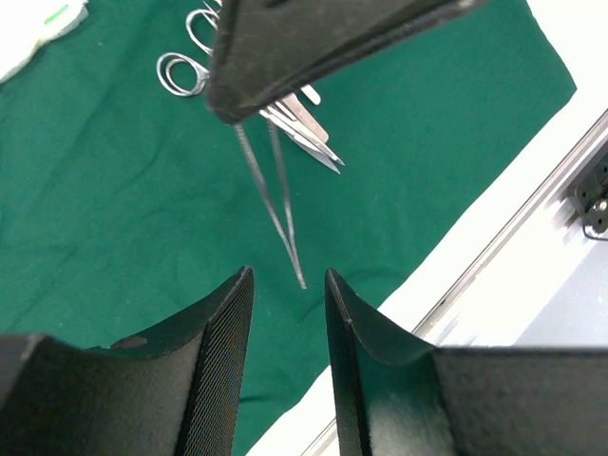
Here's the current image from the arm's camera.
What's the depth of the spot at (150, 34) in this frame?
Options: 63mm | 129mm | 261mm
261mm

What depth would a depth sensor at the camera report for the spot at (133, 323)?
Options: 509mm | 939mm | 276mm
276mm

The spot at (353, 24) and the spot at (585, 52): which of them is farther from the lens?
Options: the spot at (585, 52) | the spot at (353, 24)
the spot at (585, 52)

What is the distance between the spot at (353, 24) and the spot at (119, 322), measured point to point?
Options: 180mm | 262mm
262mm

How much distance lies between the spot at (518, 271) and the spot at (133, 323), point to point?
Options: 610mm | 371mm
371mm

How far back from the lens is the spot at (518, 271)?
Options: 220mm | 387mm
387mm

